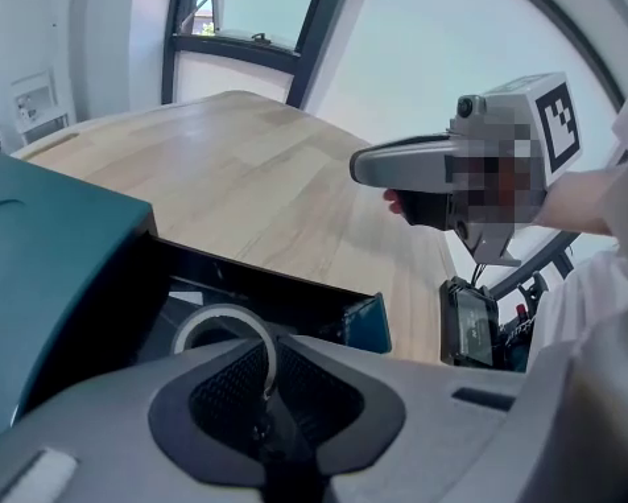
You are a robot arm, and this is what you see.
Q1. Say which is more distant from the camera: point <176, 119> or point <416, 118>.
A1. point <416, 118>

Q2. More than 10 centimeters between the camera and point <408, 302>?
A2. yes

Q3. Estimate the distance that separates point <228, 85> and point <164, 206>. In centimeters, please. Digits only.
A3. 119.5

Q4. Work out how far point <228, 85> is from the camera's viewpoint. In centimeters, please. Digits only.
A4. 86.7

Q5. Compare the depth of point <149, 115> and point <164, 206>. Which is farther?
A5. point <149, 115>

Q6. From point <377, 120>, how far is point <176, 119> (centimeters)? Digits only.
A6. 93.0

